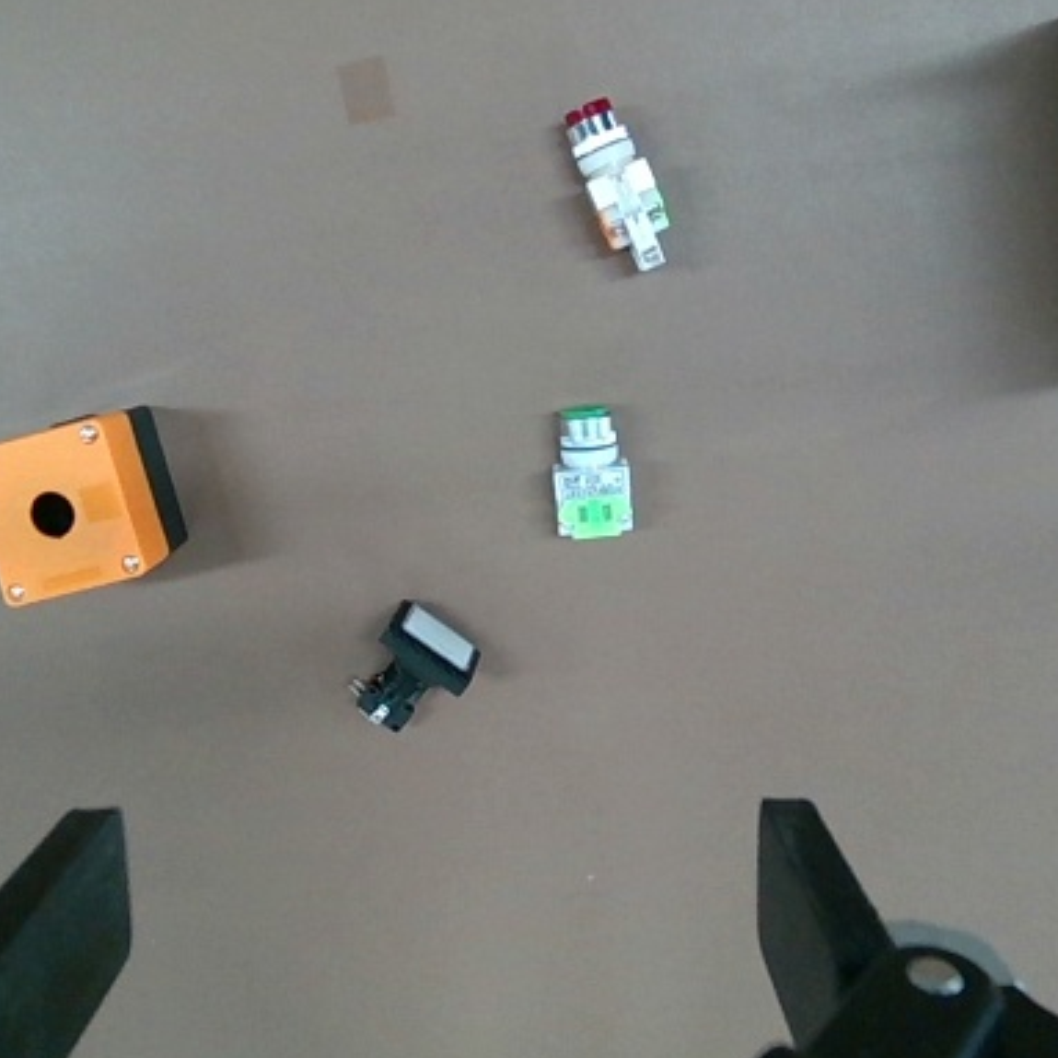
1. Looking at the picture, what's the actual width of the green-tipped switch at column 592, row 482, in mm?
Something like 37 mm.
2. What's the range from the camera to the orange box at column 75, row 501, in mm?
Somewhere near 496 mm.
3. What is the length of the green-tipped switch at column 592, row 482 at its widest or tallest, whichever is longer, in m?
Approximately 0.064 m.
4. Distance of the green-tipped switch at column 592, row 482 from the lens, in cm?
Its depth is about 52.8 cm.
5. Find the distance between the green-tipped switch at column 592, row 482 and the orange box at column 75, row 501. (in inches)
Just about 9.6 in.
